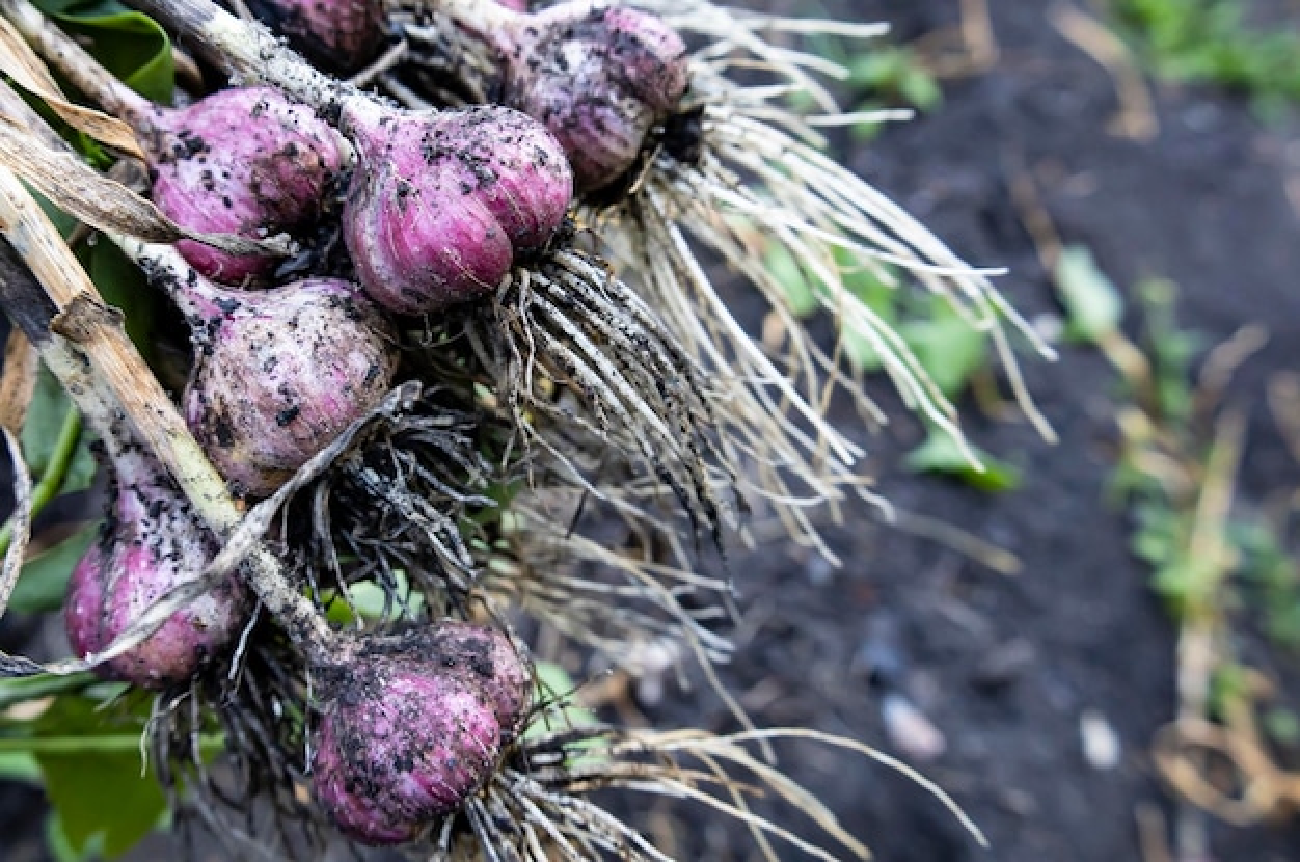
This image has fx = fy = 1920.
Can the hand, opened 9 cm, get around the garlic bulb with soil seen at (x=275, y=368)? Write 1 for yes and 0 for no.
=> 1
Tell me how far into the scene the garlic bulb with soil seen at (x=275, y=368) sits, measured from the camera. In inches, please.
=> around 16.1 in
